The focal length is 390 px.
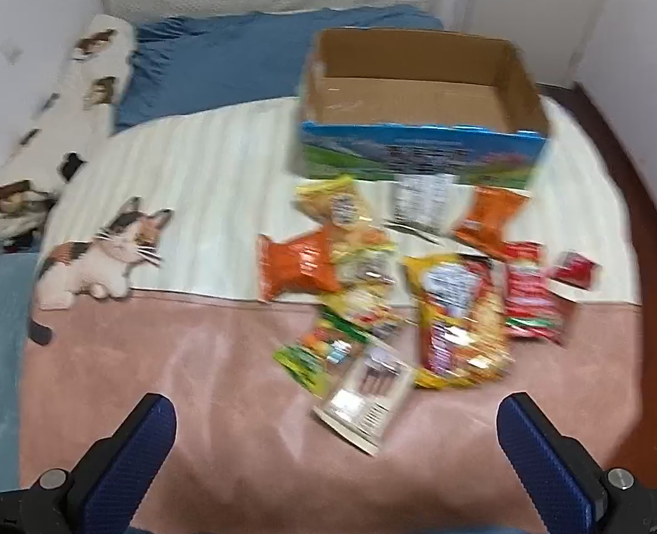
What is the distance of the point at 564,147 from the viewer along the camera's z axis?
499 mm

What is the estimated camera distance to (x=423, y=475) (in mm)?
332

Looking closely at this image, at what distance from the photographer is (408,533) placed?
1.021 feet

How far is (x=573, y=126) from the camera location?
1.724 feet

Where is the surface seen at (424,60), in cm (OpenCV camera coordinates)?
(15.1, -33.0, 54.4)

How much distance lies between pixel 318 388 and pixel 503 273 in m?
0.24

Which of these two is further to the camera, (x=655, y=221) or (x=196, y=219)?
(x=655, y=221)

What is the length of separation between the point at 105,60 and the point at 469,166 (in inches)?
53.97

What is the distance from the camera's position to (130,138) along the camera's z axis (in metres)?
0.54

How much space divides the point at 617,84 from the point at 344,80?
1964 mm

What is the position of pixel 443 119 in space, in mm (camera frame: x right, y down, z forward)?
(166, -216, 523)

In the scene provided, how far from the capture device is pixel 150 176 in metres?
0.50

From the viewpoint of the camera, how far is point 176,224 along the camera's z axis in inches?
18.12

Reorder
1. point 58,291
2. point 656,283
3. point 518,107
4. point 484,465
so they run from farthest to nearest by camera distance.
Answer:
point 656,283 > point 518,107 > point 58,291 > point 484,465

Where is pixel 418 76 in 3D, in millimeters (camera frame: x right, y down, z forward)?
(144, -311, 568)

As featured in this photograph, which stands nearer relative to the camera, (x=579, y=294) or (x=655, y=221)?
(x=579, y=294)

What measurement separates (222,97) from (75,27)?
835 mm

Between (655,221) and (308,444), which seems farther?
(655,221)

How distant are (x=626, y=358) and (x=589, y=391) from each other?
0.228 ft

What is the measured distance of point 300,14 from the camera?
54.84 inches

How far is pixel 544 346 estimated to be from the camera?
0.37 m

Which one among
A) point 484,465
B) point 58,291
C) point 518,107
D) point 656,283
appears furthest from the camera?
point 656,283

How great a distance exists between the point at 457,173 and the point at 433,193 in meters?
0.04
